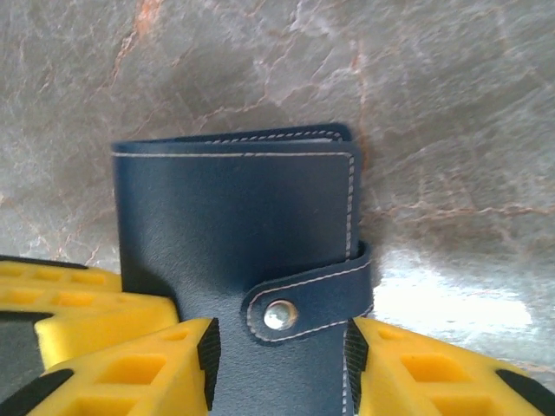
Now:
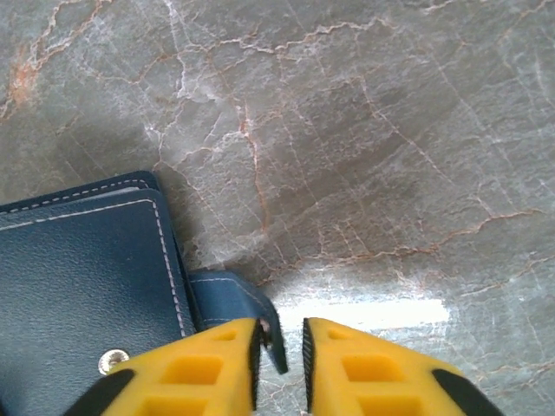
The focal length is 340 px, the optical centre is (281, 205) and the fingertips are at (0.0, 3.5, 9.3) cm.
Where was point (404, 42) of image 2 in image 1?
out of view
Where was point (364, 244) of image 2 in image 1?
[469, 198]
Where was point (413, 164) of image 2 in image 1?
[545, 111]
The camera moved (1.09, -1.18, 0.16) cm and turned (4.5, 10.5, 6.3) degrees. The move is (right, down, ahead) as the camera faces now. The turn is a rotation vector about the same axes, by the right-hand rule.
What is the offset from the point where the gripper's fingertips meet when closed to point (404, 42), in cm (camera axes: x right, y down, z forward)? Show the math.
In image 1: out of view, so can't triangulate
Depth ≈ 9.4 cm
Right of the camera = (x - centre x) × depth / focal length = (404 - 281) × 9.4 / 340 = 3.4 cm
Down from the camera = (y - centre y) × depth / focal length = (42 - 205) × 9.4 / 340 = -4.5 cm
From the fingertips = (right, down, depth) - fingertips = (3.4, -4.5, 9.4) - (0.0, 3.5, 9.3) = (3.4, -8.0, 0.1) cm
Between the fingers? no
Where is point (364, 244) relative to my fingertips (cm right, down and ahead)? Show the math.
In image 1: (469, 198)
Lens distortion: small
With the camera's turn undone = (469, 198) rotated by (-4.5, -10.5, -6.3) degrees = (394, 209)
Disparity in y = 209 - 244 = -35 px
Pixels from centre = 209 - 205 = 4 px
Depth = (focal length × move down - pixels from centre × move ahead) / disparity = (340 × (-1.18) - 4 × 0.16) / (-35) = (-401.2 - 0.64) / (-35) = -401.84 / (-35) = 11.5 cm
Right of the camera = (x - centre x) × depth / focal length = (364 - 281) × 11.5 / 340 = 2.8 cm
Down from the camera = (y - centre y) × depth / focal length = (244 - 205) × 11.5 / 340 = 1.3 cm
From the fingertips = (right, down, depth) - fingertips = (2.8, 1.3, 11.5) - (0.0, 3.5, 9.3) = (2.8, -2.2, 2.2) cm
Between the fingers? no
